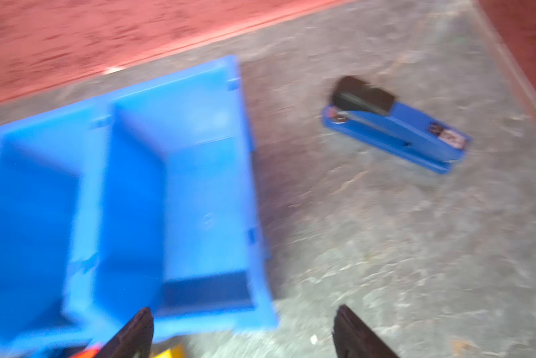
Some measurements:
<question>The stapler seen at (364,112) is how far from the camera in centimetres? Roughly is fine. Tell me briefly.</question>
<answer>25 cm or so.</answer>
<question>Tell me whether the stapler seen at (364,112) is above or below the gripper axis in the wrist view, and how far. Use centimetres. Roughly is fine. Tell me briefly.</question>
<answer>Moving 5 cm up aligns it.</answer>
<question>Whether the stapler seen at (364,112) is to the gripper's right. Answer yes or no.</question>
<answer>yes</answer>
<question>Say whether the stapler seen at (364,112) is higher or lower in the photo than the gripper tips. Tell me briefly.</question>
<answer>The stapler seen at (364,112) is higher in the photo.</answer>
